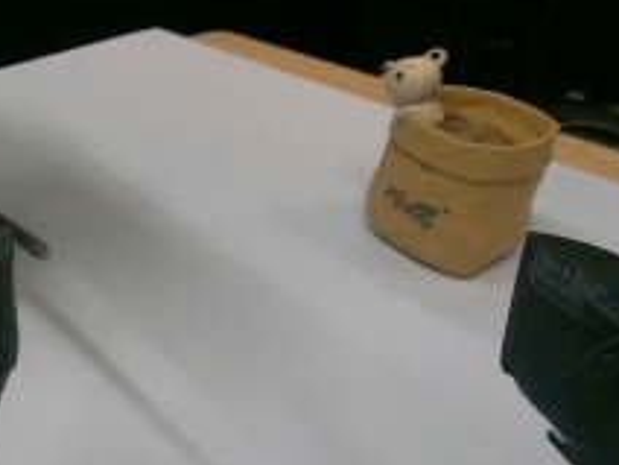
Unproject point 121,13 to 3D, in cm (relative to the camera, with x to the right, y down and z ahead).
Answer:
(-40.6, -47.5, 132.5)

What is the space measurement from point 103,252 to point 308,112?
237 mm

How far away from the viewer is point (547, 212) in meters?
0.41

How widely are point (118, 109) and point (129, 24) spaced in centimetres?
94.8

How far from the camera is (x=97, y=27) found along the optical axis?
129.2cm

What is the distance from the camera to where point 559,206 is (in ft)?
1.39

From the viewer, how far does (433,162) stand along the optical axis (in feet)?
1.07

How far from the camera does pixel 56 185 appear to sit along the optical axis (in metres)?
0.41

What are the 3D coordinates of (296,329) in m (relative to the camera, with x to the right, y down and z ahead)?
(-0.007, 0.046, 0.309)

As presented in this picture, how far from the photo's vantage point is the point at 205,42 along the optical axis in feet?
2.41

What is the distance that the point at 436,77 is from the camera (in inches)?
12.86

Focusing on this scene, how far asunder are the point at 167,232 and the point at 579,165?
32.5 centimetres

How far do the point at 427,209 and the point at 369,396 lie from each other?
107mm

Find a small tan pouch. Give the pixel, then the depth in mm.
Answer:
(456, 179), 322 mm

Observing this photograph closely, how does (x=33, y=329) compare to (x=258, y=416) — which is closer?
(x=258, y=416)

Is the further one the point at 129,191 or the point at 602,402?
the point at 129,191

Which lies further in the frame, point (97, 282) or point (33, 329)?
point (97, 282)

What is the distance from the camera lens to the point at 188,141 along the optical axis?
47.0 cm
